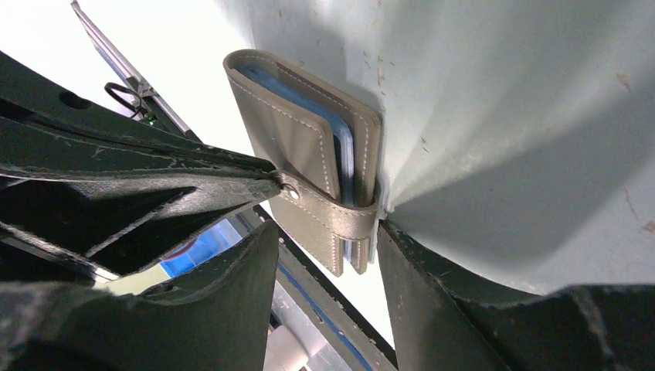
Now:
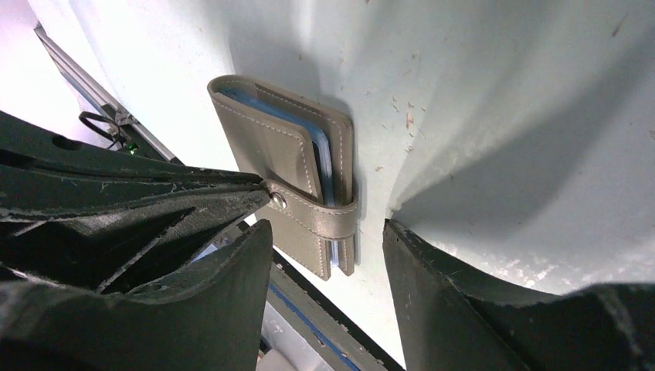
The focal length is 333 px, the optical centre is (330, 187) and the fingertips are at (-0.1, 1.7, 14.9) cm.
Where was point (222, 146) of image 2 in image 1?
[239, 126]
